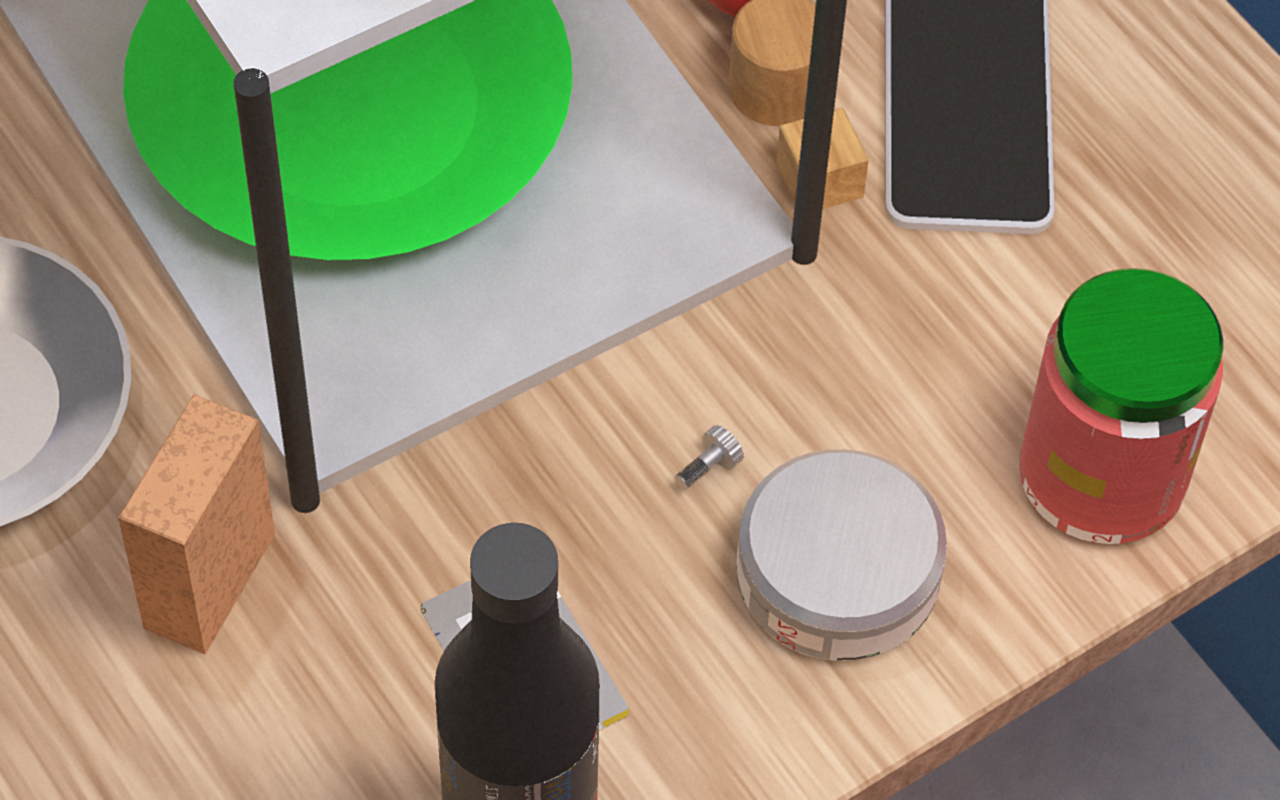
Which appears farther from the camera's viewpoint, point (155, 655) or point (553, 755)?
point (155, 655)

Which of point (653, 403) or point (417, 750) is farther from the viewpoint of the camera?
point (653, 403)

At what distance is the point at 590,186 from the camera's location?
149.1 cm

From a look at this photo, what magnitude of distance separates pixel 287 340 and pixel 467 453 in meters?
0.153

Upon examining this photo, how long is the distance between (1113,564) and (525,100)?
1.091ft

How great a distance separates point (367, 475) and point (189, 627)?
0.110m

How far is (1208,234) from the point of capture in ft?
4.912

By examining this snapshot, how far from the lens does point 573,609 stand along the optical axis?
4.570ft

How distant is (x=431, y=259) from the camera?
1469mm

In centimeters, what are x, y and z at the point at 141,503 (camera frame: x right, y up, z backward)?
(-19.3, -4.0, -130.6)

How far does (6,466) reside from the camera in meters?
1.418

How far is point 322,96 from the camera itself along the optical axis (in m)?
1.508

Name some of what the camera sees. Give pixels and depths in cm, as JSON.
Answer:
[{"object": "bolt", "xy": [713, 455], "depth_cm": 141.7}, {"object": "can", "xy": [840, 554], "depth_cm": 136.9}]

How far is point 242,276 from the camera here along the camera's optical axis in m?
1.462

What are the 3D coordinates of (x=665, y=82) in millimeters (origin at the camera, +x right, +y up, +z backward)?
(12, 143, -1521)

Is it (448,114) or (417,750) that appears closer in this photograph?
(417,750)

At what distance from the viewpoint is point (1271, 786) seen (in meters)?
2.242
